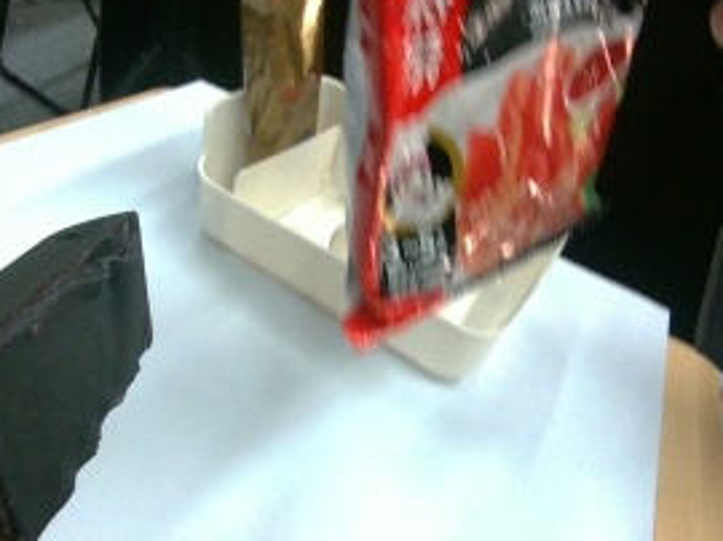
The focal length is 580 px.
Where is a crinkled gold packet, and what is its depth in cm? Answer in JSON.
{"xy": [282, 41], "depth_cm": 37.0}
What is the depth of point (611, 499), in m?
0.32
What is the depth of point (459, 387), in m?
0.36
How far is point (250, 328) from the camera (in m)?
0.35
